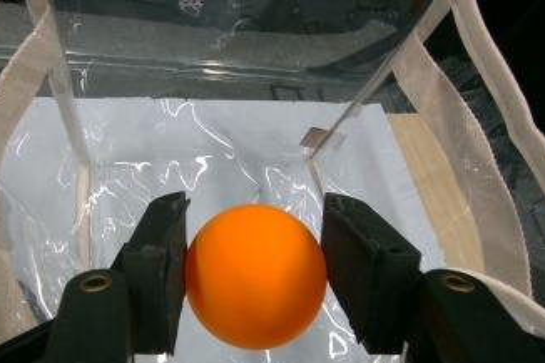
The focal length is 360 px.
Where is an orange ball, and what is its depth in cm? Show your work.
Position in the image: (256, 266)
Edges: (186, 276), (326, 276)
Apparent size = 326 - 186 = 140 px
Physical size ~ 3.5 cm
Distance from the camera = focal length * physical size / apparent size = 360 * 3.5 / 140 = 9.0 cm
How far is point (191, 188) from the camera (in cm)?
33.2
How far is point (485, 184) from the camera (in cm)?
19.6
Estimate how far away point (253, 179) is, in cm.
35.1
